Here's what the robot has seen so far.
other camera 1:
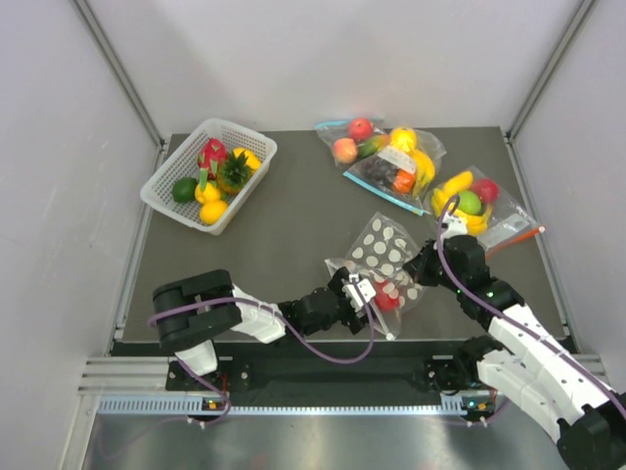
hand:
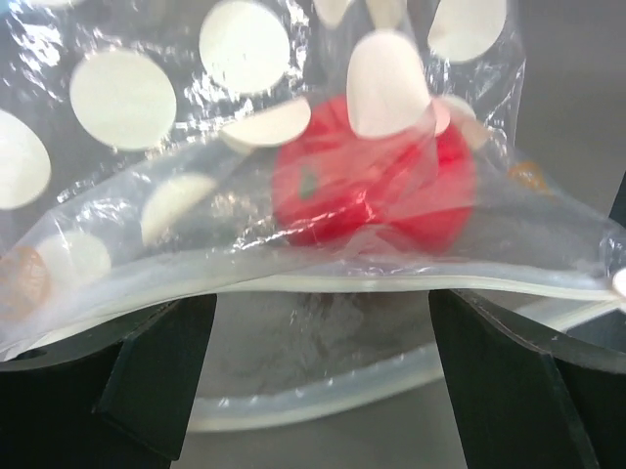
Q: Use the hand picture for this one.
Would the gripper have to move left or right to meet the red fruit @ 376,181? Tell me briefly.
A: The red fruit @ 376,181 is positioned to the gripper's right.
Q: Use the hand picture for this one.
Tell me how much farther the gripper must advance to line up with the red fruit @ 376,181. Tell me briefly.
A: The approach-axis offset between the TCP and the red fruit @ 376,181 is 0.015 m.
